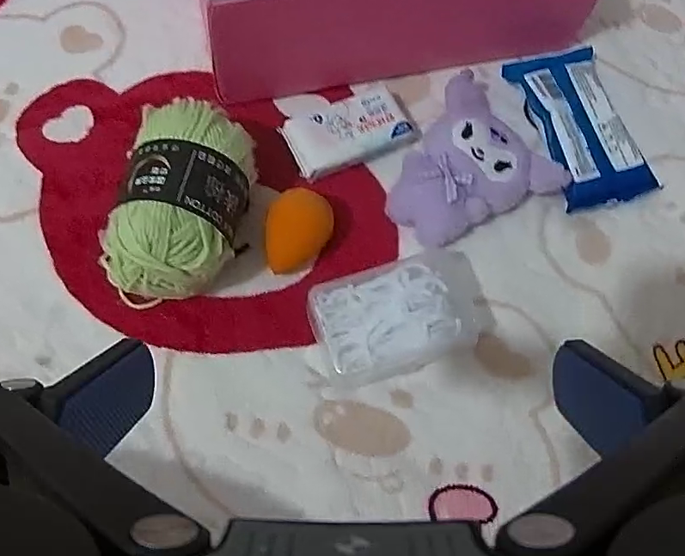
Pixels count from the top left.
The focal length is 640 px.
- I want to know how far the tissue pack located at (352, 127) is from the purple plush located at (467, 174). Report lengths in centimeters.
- 8.4 centimeters
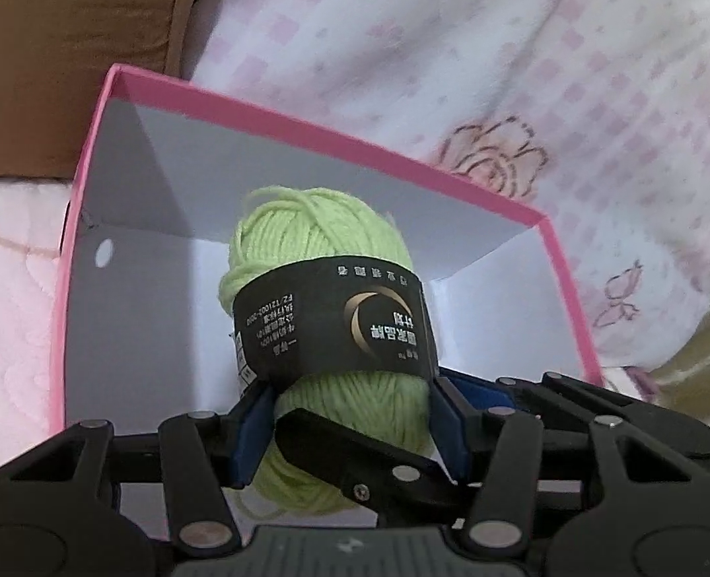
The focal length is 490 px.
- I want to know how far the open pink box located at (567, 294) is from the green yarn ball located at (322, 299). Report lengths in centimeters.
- 21.3 centimeters
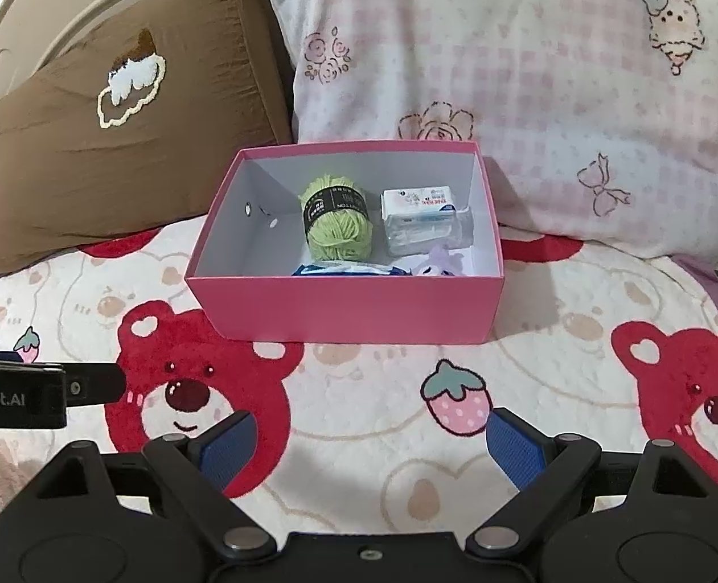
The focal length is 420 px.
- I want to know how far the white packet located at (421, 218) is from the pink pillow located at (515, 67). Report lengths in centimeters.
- 21.6 centimeters
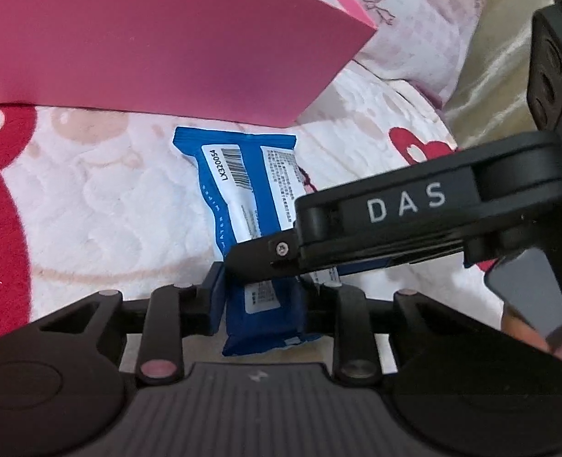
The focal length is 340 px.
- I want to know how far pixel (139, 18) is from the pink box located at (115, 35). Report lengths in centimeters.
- 1.5 centimeters
